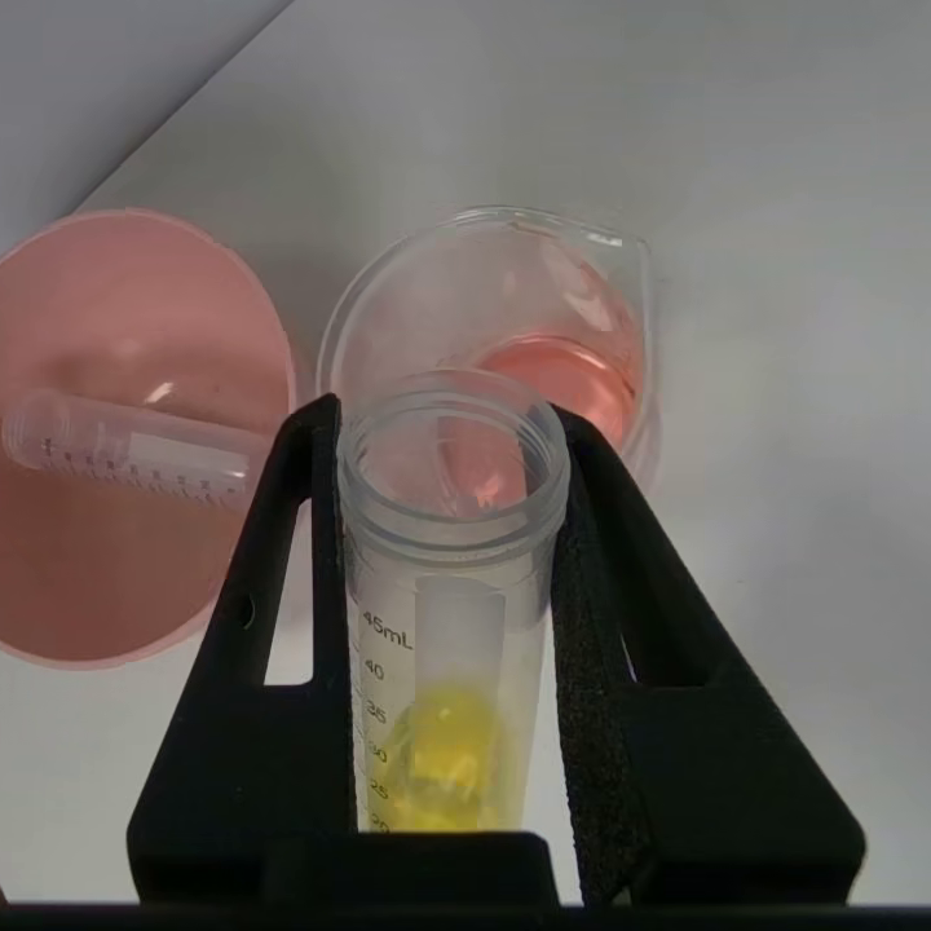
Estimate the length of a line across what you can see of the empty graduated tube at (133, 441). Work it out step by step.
Real span: about 2.8 cm
Edges: (125, 483), (141, 408)
Apparent span = sqrt((141 - 125)^2 + (483 - 408)^2) = 77 px
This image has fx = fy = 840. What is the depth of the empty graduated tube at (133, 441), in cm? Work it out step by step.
Distance = focal length * real span / apparent span = 840 * 2.8 / 77 = 30.5 cm
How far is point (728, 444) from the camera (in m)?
0.275
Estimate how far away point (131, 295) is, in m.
0.313
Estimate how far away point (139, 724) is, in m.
0.337
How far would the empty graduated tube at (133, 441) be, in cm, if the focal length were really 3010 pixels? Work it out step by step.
Distance = focal length * real span / apparent span = 3010 * 2.8 / 77 = 109.5 cm
